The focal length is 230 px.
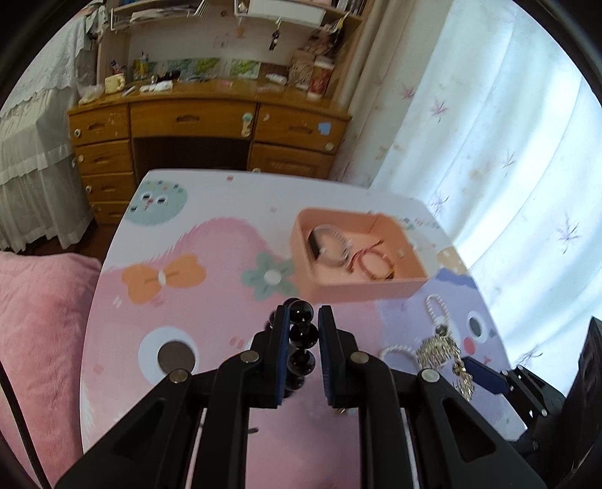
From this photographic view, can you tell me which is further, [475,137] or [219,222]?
[475,137]

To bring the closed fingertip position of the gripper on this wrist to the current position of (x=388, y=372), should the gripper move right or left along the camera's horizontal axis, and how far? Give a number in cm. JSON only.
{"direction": "right", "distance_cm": 2.9}

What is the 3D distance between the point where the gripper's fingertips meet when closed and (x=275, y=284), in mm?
155

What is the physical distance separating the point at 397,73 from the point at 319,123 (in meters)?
0.349

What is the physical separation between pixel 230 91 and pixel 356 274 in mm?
766

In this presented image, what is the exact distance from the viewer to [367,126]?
26.49 inches

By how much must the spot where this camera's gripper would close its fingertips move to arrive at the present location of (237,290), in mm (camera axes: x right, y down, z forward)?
(-74, 7, 133)

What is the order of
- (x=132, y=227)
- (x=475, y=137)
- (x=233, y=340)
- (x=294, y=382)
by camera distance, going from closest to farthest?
(x=294, y=382) → (x=233, y=340) → (x=132, y=227) → (x=475, y=137)

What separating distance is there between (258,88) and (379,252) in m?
0.837

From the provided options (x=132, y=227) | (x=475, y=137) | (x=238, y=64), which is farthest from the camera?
(x=238, y=64)

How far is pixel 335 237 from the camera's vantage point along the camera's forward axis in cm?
36.1

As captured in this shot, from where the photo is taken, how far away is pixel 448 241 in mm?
470

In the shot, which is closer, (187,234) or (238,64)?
(187,234)

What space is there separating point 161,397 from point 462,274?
1.730 ft

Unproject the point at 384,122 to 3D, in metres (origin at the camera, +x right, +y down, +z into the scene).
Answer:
(0.252, -0.395, 0.574)

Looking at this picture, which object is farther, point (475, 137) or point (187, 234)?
point (475, 137)

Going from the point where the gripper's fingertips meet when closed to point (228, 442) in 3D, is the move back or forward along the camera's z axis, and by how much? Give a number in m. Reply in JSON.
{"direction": "back", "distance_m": 0.092}

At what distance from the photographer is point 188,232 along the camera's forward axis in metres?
0.299

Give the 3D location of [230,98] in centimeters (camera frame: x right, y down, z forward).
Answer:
(-23.5, -53.0, 62.5)

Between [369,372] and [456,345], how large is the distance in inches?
13.02

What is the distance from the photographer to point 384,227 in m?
0.371

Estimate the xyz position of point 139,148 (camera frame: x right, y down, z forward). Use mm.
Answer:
(-659, -440, 708)

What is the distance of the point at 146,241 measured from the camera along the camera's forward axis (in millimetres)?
269

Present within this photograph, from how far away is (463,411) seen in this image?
0.042 m

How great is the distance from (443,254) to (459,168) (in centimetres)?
21.5

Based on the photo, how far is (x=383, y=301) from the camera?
1.010ft

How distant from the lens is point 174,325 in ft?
0.705
